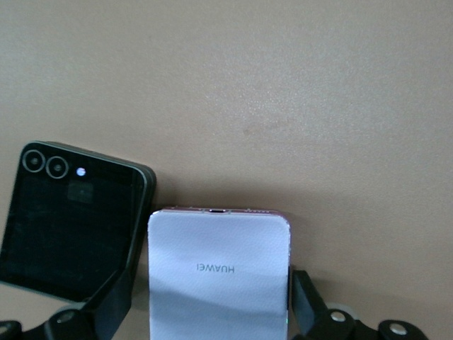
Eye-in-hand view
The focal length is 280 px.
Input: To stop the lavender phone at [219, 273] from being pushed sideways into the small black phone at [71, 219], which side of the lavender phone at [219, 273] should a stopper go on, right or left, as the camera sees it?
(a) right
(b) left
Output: (b)
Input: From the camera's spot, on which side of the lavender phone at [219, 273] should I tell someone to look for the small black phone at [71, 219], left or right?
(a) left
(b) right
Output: (a)
